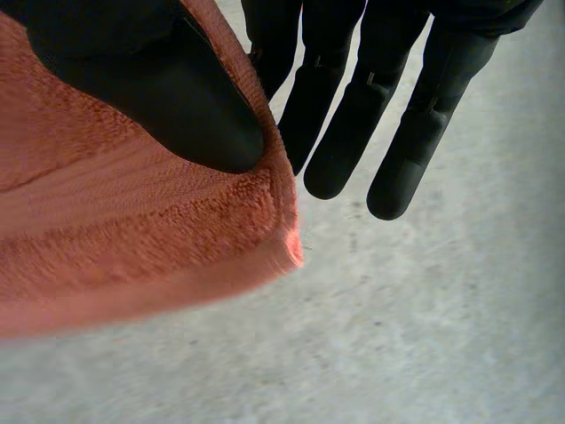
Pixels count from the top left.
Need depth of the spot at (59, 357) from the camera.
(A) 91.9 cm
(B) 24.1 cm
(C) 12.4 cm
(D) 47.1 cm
(D)
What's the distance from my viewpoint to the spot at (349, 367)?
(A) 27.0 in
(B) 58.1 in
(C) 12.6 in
(A)
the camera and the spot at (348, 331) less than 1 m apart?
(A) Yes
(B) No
(A)
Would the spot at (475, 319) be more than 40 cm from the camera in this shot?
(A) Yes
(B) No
(A)
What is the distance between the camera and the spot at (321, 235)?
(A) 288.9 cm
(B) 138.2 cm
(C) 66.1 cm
(C)
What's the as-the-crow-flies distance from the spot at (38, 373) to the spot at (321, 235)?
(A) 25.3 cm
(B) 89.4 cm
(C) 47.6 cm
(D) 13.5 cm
(C)
